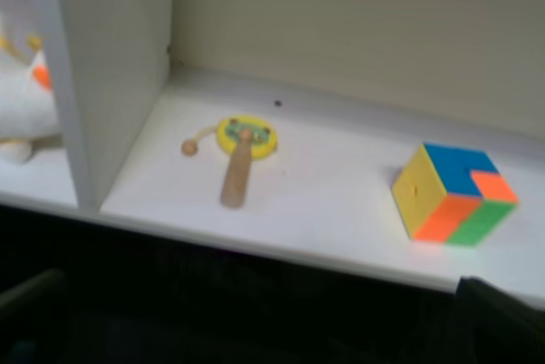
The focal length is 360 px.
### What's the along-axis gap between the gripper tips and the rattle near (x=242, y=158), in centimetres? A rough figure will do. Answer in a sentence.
The remaining forward travel before the fingers are even with the rattle near (x=242, y=158) is 17 centimetres.

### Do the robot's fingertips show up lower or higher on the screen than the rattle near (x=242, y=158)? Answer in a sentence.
The robot's fingertips are lower in the image.

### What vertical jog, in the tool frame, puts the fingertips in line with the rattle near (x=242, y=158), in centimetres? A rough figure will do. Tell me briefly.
Move the gripper 4 centimetres down.

